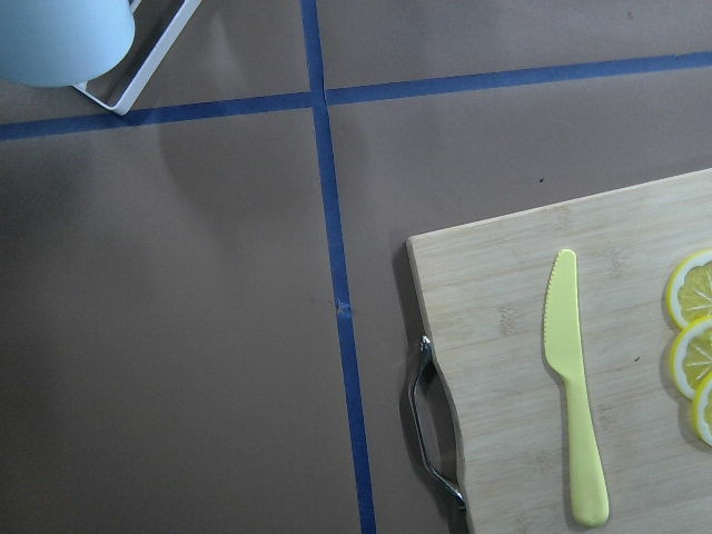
From the viewpoint of this photo, the spot at (x=524, y=98) is 33.1 cm away.
The direct distance between the spot at (x=524, y=98) and the spot at (x=384, y=431) works out to 23.1 cm.
In camera coordinates, the spot at (x=385, y=114) has a depth of 32.7 cm.
The direct distance between the spot at (x=385, y=114) and the spot at (x=40, y=352) works out to 26.2 cm.
By my estimate, the spot at (x=388, y=434) is 33.3 cm from the camera.
The spot at (x=593, y=82) has a depth from the camera of 33.2 cm.
The spot at (x=682, y=307) sits 32.4 cm from the camera.
